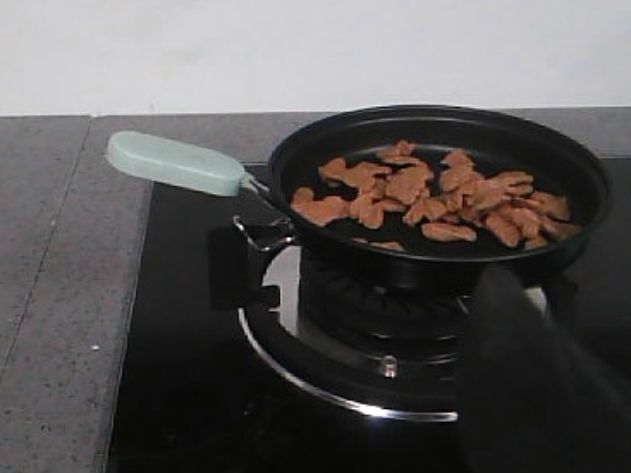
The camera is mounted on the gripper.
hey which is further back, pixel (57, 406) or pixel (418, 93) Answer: pixel (418, 93)
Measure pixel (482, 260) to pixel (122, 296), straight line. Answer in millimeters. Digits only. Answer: 221
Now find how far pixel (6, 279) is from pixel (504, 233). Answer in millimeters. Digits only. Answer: 286
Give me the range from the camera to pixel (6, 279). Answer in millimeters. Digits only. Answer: 492
